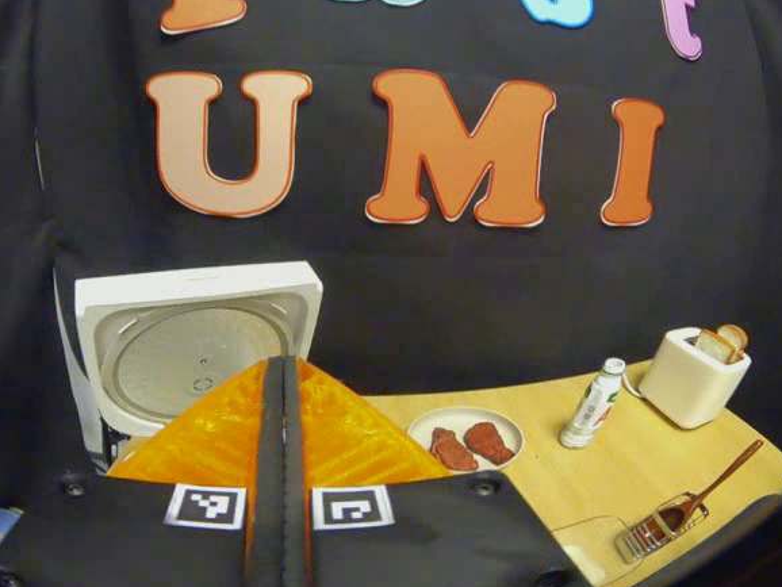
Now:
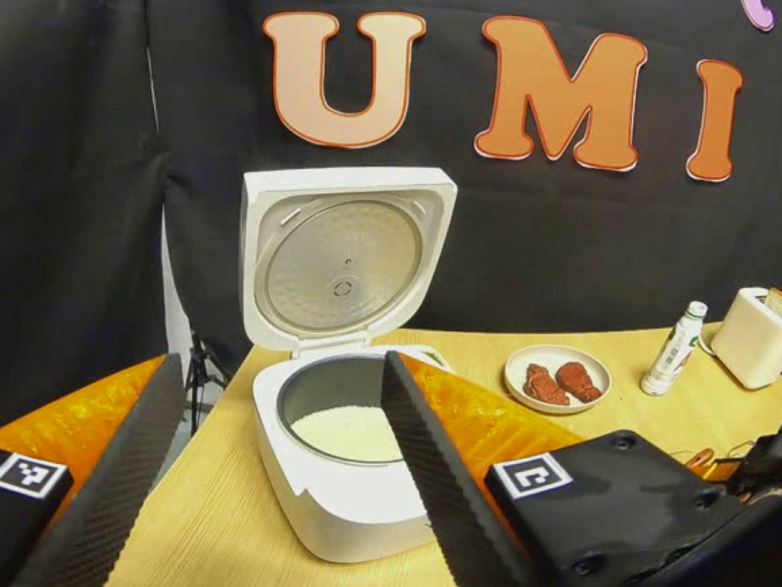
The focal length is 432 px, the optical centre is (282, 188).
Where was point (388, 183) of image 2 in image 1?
[239, 289]
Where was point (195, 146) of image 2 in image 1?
[82, 213]
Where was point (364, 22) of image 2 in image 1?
[248, 82]
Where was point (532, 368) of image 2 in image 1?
[437, 432]
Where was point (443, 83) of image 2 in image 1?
[331, 145]
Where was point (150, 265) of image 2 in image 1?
[46, 332]
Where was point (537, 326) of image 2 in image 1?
[446, 385]
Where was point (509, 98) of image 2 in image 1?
[402, 158]
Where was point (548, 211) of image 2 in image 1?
[449, 272]
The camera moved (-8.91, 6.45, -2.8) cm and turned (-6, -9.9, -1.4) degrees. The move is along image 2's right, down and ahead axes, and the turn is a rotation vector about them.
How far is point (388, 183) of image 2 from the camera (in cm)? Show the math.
Match in image 1: (239, 289)
Lens distortion: too large to triangulate
Estimated depth ≈ 42.0 cm
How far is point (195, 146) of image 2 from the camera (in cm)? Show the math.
Match in image 1: (82, 213)
Lens distortion: too large to triangulate
Estimated depth ≈ 100.3 cm
